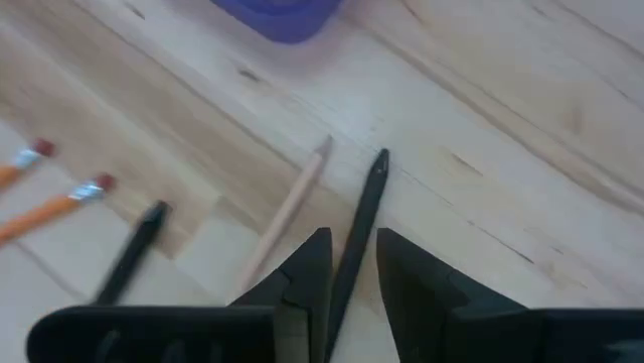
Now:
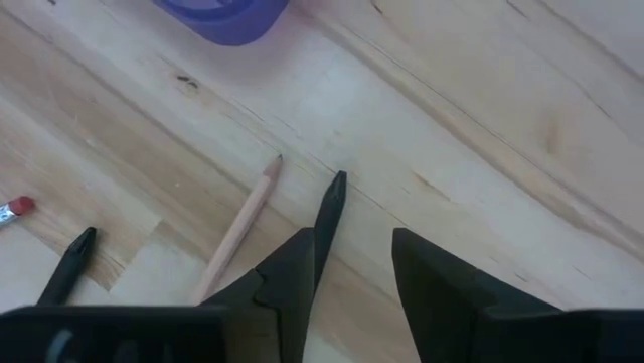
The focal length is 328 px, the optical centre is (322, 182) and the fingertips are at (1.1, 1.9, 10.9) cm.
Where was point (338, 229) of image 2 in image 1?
[381, 201]
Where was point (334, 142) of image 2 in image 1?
[377, 126]
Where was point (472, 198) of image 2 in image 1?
[505, 175]
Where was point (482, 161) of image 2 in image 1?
[514, 142]
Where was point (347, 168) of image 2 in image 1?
[390, 148]
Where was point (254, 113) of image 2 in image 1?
[306, 102]
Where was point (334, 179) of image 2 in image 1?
[378, 157]
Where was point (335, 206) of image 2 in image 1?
[379, 180]
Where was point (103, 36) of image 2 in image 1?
[177, 40]
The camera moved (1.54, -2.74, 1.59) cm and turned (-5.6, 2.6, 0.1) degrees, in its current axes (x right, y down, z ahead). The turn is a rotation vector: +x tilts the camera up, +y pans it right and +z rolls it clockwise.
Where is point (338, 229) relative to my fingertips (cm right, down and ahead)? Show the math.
In image 1: (381, 201)
Lens distortion: small
Corrected for the turn = (381, 201) rotated by (5.6, -2.6, -0.1) degrees = (366, 169)
Parallax in y = 169 - 229 = -60 px
Pixels from centre = 169 - 182 = -13 px
Depth = (focal length * move down - pixels from centre * move ahead) / parallax = (328 * (-2.74) - (-13) * 1.59) / (-60) = (-898.72 - (-20.67)) / (-60) = -878.05 / (-60) = 14.6 cm
Right of the camera = (x - centre x) * depth / focal length = (338 - 322) * 14.6 / 328 = 0.7 cm
Down from the camera = (y - centre y) * depth / focal length = (229 - 182) * 14.6 / 328 = 2.1 cm
Offset = (right, down, depth) - fingertips = (0.7, 2.1, 14.6) - (1.1, 1.9, 10.9) = (-0.4, 0.2, 3.7) cm
Would closing now pinch that exact spot? no
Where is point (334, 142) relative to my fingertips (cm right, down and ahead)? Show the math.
In image 1: (377, 126)
Lens distortion: small
Corrected for the turn = (377, 126) rotated by (5.6, -2.6, -0.1) degrees = (363, 93)
Parallax in y = 93 - 142 = -49 px
Pixels from centre = 93 - 182 = -89 px
Depth = (focal length * move down - pixels from centre * move ahead) / parallax = (328 * (-2.74) - (-89) * 1.59) / (-49) = (-898.72 - (-141.51)) / (-49) = -757.21 / (-49) = 15.5 cm
Right of the camera = (x - centre x) * depth / focal length = (334 - 322) * 15.5 / 328 = 0.6 cm
Down from the camera = (y - centre y) * depth / focal length = (142 - 182) * 15.5 / 328 = -1.9 cm
Offset = (right, down, depth) - fingertips = (0.6, -1.9, 15.5) - (1.1, 1.9, 10.9) = (-0.5, -3.8, 4.6) cm
Would closing now pinch that exact spot? no
